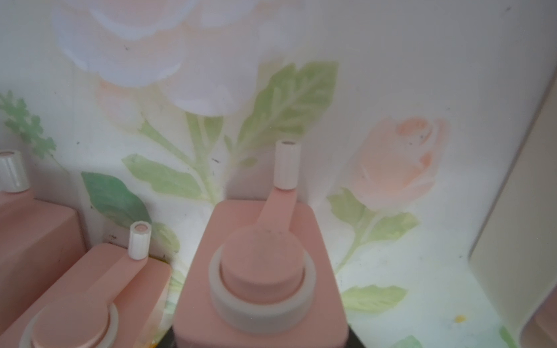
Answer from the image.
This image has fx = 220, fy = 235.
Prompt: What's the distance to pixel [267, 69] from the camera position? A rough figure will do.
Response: 10 cm

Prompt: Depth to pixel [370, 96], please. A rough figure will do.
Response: 11 cm

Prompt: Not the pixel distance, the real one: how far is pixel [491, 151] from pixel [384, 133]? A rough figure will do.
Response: 5 cm

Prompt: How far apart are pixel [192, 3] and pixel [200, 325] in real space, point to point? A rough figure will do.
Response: 11 cm

